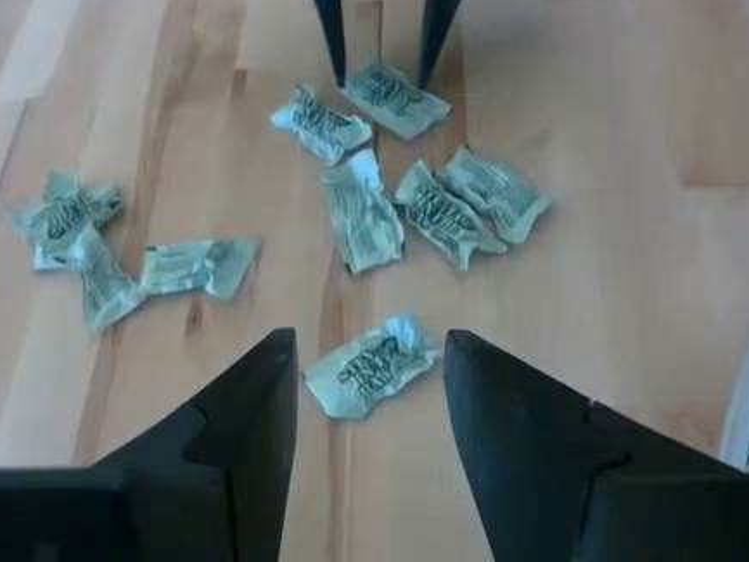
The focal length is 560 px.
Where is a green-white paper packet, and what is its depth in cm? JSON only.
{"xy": [372, 365], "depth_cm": 22.5}
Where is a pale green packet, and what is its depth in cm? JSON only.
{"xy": [403, 106], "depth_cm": 28.6}
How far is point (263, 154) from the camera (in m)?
0.29
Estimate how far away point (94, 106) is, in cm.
34.2
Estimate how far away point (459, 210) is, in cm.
24.8
